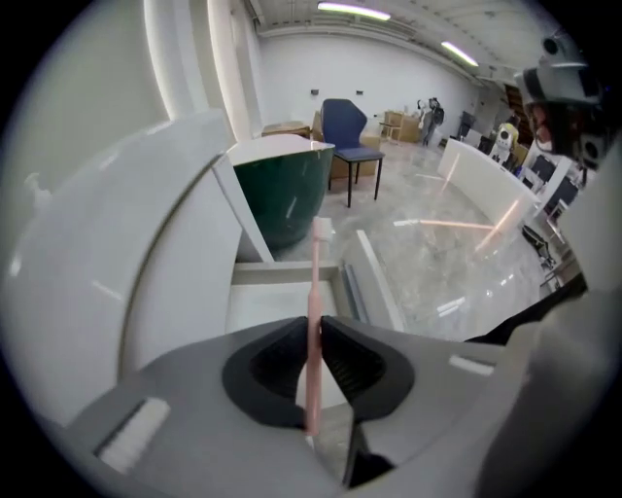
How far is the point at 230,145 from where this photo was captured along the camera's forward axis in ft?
4.339

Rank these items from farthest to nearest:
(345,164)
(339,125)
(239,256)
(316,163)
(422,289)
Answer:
(345,164) > (339,125) > (422,289) > (316,163) > (239,256)

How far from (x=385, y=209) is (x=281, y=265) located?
1.266 m

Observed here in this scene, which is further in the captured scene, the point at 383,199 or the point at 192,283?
the point at 383,199

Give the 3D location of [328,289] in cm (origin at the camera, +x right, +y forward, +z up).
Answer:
(3.1, 29.9, -8.8)

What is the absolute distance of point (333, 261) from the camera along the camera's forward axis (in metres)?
0.274

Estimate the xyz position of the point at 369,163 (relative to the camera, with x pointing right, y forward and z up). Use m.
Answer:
(0.664, 1.529, 0.987)

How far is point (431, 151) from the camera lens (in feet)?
8.843

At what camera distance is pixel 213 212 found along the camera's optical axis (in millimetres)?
121

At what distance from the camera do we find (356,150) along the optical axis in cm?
104.6

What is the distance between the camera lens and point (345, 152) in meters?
1.019

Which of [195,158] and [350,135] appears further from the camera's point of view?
[350,135]

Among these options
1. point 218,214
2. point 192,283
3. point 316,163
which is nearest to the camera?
point 192,283

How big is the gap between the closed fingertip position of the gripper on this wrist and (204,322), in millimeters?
91

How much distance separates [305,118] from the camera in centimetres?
292.4

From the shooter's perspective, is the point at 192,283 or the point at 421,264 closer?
the point at 192,283

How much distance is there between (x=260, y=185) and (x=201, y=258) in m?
0.312

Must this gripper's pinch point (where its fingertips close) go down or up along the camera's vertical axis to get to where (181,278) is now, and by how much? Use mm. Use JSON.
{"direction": "up", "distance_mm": 33}

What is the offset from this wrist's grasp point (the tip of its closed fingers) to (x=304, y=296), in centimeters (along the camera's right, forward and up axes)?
(-2.5, 17.1, -4.3)

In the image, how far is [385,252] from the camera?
3.115 ft

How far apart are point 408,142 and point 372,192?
10.987 feet

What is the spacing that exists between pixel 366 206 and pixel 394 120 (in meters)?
3.444

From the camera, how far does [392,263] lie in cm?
89.5

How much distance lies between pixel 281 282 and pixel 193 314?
8.05 inches

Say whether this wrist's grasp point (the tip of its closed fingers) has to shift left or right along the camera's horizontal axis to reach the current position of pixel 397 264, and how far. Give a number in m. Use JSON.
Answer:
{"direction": "right", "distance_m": 0.551}

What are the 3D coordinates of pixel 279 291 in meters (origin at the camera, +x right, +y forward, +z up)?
(-0.066, 0.274, -0.086)

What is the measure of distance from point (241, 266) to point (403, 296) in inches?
34.44
